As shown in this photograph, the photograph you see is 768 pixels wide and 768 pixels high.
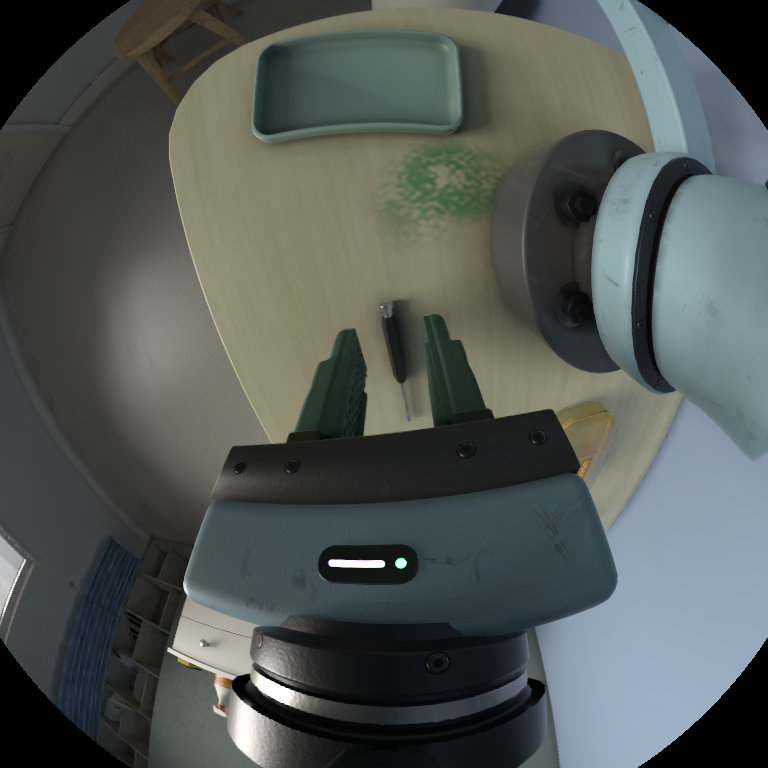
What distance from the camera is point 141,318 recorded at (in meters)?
0.69

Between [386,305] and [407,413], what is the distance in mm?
85

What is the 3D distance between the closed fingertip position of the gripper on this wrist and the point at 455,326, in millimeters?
53

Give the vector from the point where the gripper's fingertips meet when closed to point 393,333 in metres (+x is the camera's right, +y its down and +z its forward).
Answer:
(0.001, -0.009, 0.020)

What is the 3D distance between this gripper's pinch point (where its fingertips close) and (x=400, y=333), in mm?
32

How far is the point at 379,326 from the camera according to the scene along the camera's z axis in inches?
7.04

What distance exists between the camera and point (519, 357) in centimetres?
19.2

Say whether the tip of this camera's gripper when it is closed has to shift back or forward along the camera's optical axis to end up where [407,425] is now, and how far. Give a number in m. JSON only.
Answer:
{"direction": "forward", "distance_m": 0.070}

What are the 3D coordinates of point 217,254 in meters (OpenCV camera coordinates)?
(-0.111, -0.086, 0.148)

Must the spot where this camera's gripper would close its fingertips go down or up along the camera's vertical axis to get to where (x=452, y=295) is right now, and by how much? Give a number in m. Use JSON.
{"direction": "up", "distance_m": 0.035}

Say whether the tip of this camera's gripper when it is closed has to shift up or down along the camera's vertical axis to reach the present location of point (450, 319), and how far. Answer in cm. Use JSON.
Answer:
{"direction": "up", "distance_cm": 2.0}

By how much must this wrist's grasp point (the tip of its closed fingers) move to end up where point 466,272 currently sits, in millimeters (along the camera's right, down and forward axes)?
(47, -48, 8)

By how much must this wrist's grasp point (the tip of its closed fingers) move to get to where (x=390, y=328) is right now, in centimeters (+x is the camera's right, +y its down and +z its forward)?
(-0.1, -1.2, 1.9)

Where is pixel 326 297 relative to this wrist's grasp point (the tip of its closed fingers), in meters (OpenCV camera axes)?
(-0.042, -0.033, 0.016)

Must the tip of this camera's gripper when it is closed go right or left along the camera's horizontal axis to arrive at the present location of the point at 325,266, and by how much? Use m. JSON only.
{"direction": "left", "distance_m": 0.041}

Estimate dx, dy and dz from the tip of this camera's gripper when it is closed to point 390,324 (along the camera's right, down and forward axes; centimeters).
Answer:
(-0.1, -1.5, 1.7)

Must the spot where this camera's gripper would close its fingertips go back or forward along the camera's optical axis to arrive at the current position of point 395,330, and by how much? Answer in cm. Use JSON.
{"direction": "forward", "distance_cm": 2.0}

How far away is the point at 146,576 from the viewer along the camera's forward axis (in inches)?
49.40
